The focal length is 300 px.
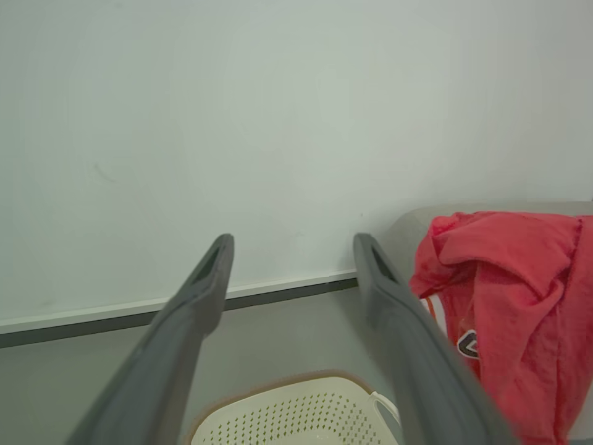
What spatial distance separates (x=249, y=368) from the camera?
621mm

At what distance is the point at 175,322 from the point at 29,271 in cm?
61.3

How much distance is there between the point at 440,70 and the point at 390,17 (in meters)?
0.166

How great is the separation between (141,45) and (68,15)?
91mm

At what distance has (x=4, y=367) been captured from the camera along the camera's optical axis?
49.4cm

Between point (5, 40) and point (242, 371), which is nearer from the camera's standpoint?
point (5, 40)

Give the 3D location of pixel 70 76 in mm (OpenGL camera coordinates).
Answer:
(-316, 205, -410)

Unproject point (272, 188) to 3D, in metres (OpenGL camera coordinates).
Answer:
(-0.049, 0.070, -0.625)

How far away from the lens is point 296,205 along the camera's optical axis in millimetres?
664

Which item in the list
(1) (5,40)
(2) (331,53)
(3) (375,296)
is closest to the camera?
(3) (375,296)

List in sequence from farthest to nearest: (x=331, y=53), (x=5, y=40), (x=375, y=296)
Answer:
(x=331, y=53), (x=5, y=40), (x=375, y=296)

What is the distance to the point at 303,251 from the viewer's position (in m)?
0.742

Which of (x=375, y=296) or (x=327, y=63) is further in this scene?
(x=327, y=63)

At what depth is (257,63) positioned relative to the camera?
50.6cm

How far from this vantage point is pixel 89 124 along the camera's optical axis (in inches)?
17.53

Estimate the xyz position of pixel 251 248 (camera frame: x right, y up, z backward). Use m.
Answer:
(-0.103, -0.059, -0.678)

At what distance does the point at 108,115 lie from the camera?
1.482 feet

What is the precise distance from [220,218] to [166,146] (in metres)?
0.175

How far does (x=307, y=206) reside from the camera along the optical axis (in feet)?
2.208

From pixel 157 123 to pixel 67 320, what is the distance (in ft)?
1.389

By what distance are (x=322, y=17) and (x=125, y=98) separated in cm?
33.6

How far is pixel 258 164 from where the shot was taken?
59.0cm
